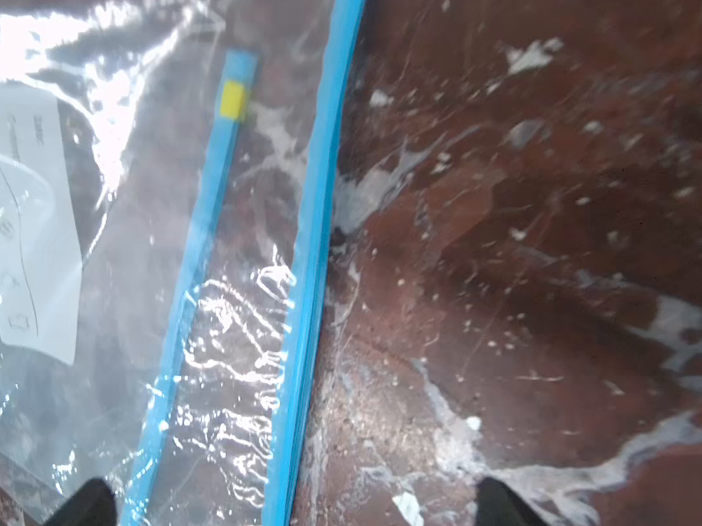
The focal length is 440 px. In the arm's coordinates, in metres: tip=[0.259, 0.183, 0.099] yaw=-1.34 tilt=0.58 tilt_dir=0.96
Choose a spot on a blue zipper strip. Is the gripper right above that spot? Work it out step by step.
Blue zipper strip: pixel (242, 63)
Going straight down, the gripper lands at: (378, 377)
Gap right in the image: about -0.060 m
Gap up in the image: about 0.121 m
Image right, in the arm's axes = (cos(yaw), sin(yaw)) = (cos(-1.34), sin(-1.34)) = (0.229, -0.973)
Image up, in the arm's axes = (-sin(yaw), cos(yaw)) = (0.973, 0.229)
Move = gap right * image right + gap up * image up = -0.060 * (0.229, -0.973) + 0.121 * (0.973, 0.229) = (0.104, 0.086) m
Goal = tip + move = (0.259, 0.183) + (0.104, 0.086) = (0.363, 0.269) m
Length of the move = sqrt(0.104^2 + 0.086^2) = 0.135 m
Lined up (within 0.02 m)? 0.135 >= 0.02, so no
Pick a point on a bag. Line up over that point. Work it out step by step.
Bag: pixel (112, 260)
Going straight down, the gripper lands at: (378, 377)
Gap right in the image: about -0.139 m
Gap up in the image: about 0.039 m
Image right, in the arm's axes = (cos(yaw), sin(yaw)) = (cos(-1.34), sin(-1.34)) = (0.229, -0.973)
Image up, in the arm's axes = (-sin(yaw), cos(yaw)) = (0.973, 0.229)
Move = gap right * image right + gap up * image up = -0.139 * (0.229, -0.973) + 0.039 * (0.973, 0.229) = (0.006, 0.144) m
Goal = tip + move = (0.259, 0.183) + (0.006, 0.144) = (0.265, 0.327) m
Length of the move = sqrt(0.006^2 + 0.144^2) = 0.144 m
Lined up before moving (within 0.02 m)? 0.144 >= 0.02, so no
